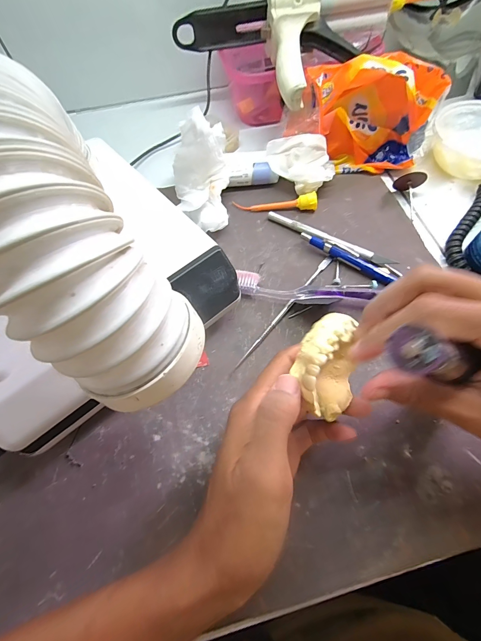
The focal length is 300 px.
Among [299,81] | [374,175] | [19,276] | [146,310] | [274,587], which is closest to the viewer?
[19,276]

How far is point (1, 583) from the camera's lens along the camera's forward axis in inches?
7.75

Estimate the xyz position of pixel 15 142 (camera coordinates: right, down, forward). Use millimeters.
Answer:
(-67, -53, 96)

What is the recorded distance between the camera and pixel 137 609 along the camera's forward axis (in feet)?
0.460

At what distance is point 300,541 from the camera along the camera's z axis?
0.197m

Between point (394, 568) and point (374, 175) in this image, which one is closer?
point (394, 568)

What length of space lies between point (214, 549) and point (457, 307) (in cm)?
16.0

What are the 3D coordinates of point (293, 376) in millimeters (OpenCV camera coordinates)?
(31, 32, 171)

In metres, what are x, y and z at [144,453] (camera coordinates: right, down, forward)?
(-0.072, 0.101, 0.228)

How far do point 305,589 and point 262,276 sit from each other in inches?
9.54

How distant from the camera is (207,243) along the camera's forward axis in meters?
0.234

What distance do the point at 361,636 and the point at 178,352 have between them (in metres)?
0.413

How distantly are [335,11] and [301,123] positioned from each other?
0.508 feet

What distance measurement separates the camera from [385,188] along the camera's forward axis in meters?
0.350

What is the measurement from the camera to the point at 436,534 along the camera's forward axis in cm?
19.6

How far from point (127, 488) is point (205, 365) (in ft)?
0.348

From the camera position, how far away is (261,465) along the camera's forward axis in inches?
5.43

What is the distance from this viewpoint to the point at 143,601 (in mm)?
141

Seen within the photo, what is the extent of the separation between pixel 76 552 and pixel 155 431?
0.089 metres

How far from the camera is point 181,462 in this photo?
223 mm

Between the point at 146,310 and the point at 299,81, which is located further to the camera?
the point at 299,81

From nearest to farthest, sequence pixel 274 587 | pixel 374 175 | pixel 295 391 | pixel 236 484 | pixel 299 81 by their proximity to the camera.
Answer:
pixel 236 484
pixel 295 391
pixel 274 587
pixel 299 81
pixel 374 175
